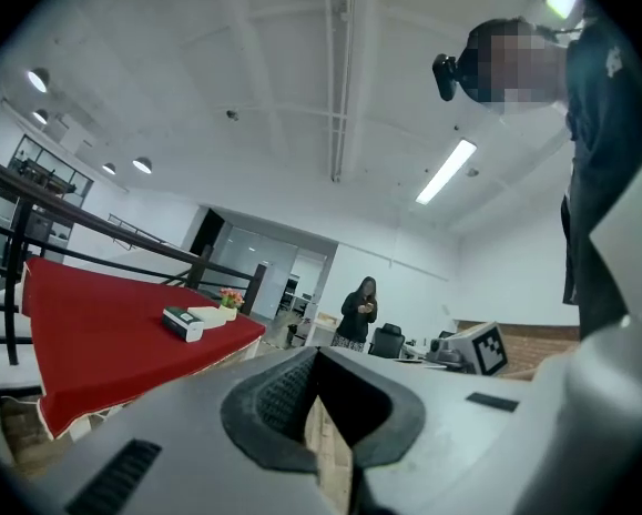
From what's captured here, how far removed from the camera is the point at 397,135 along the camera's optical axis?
2057 mm

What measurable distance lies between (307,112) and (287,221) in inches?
76.38

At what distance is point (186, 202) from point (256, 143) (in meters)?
2.441

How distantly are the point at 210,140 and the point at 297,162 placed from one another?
7.201 feet

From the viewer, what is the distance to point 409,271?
2.975m

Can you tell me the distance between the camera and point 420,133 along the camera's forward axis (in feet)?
6.096

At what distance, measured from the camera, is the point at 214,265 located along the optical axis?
172.9cm

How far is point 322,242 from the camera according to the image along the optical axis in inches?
154.41

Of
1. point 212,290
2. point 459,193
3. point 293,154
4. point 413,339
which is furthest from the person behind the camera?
point 212,290

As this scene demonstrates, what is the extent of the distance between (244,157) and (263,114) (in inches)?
58.05

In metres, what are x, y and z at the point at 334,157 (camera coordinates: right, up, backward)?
(0.255, 1.883, -2.871)

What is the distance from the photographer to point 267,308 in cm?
473.2

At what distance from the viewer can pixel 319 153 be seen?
119.91 inches

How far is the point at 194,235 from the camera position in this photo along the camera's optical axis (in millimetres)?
3875

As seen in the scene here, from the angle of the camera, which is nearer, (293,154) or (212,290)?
(293,154)

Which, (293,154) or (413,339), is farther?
(293,154)

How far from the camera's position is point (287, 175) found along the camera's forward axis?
3466 millimetres

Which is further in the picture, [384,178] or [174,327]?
[384,178]

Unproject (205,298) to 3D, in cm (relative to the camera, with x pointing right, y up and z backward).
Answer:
(-95.4, -33.2, -119.3)

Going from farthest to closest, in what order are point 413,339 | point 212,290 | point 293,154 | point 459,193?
point 212,290
point 293,154
point 413,339
point 459,193

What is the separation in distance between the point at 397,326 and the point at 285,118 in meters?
4.123

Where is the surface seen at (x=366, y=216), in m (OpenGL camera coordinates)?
(0.901, 0.805, -3.215)

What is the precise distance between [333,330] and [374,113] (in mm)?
3123
